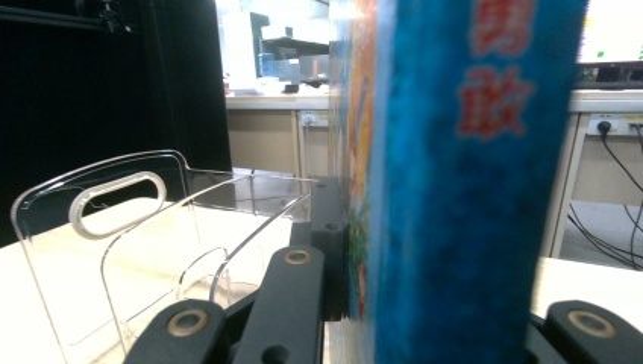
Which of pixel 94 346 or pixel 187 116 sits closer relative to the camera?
pixel 94 346

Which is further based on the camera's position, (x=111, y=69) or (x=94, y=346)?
(x=111, y=69)

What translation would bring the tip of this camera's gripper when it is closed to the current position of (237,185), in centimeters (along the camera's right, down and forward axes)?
(-8.1, -0.3, 17.4)

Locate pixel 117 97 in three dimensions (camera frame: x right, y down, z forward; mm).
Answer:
(-789, -326, 1271)

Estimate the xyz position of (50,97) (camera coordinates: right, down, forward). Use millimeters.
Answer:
(-885, -275, 1072)

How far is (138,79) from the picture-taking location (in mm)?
1329

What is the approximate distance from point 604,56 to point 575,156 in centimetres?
40.7

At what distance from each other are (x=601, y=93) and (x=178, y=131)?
1590mm

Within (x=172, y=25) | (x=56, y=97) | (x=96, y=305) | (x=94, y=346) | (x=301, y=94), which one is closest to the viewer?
(x=94, y=346)

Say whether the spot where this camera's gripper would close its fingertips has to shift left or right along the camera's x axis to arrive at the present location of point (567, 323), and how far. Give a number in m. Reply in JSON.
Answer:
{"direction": "right", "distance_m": 0.033}

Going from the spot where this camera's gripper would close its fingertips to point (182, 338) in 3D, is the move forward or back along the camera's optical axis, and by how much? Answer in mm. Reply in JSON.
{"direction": "back", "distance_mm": 59}

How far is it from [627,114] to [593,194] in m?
0.328

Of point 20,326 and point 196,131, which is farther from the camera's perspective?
point 196,131

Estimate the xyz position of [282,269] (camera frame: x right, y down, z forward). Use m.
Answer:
(-0.008, 0.019, 0.071)

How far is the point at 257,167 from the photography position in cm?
200.5

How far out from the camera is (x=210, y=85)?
1.466m

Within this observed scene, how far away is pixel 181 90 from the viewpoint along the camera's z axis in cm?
136.6

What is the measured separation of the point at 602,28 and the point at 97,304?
1.723 meters

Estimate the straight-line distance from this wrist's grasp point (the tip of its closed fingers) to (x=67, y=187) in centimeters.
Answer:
21.6

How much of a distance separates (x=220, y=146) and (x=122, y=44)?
1.811 ft

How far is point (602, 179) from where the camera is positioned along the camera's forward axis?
1.209 meters

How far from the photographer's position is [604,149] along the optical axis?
1163 millimetres

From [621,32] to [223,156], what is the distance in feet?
5.503

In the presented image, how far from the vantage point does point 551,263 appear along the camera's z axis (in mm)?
362

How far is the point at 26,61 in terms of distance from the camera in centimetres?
100.9

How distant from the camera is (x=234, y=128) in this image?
1989 mm

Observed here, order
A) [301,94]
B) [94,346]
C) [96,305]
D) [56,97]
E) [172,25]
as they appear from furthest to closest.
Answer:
[301,94] → [172,25] → [56,97] → [96,305] → [94,346]
